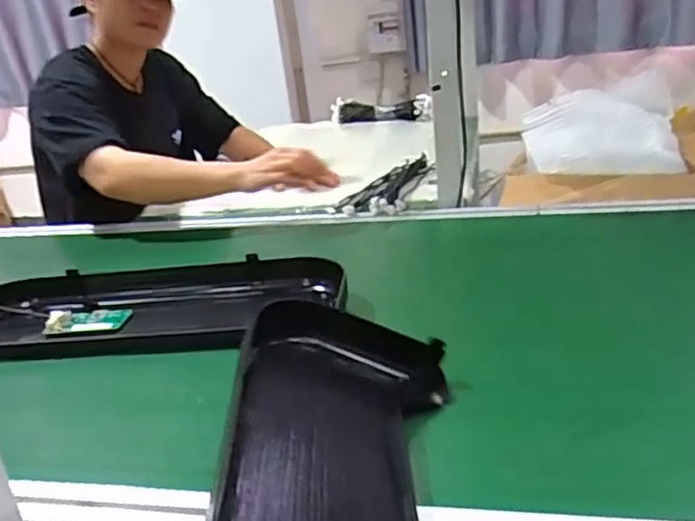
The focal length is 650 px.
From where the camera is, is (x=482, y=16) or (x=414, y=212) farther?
(x=482, y=16)

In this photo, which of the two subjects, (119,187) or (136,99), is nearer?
(119,187)

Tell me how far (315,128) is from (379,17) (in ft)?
3.94

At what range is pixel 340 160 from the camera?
1421 mm

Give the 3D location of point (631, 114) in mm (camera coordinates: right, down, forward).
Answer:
(810, -417, 1852)

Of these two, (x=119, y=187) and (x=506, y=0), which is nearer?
(x=119, y=187)

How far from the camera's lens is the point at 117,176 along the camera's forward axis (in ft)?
3.46

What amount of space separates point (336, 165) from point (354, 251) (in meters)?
0.38

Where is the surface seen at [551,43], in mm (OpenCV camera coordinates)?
(828, -881, 2641)

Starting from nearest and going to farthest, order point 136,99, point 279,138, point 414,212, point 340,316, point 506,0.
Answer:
1. point 340,316
2. point 414,212
3. point 136,99
4. point 279,138
5. point 506,0

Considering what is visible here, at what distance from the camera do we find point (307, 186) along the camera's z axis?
1221mm

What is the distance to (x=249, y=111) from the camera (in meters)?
2.46

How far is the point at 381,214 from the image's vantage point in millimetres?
1043

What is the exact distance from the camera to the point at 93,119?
1.14 metres

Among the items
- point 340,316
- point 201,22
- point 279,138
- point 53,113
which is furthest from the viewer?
point 201,22

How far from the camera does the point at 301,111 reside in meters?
2.64

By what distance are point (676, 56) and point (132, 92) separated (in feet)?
7.20

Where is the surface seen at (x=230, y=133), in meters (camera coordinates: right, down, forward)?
(-0.260, -0.281, 1.452)

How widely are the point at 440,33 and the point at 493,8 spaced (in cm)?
189.1

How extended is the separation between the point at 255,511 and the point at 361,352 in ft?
0.64

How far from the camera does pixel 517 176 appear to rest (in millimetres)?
2005

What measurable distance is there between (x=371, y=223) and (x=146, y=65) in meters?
0.66

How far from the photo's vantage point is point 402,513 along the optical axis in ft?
1.44
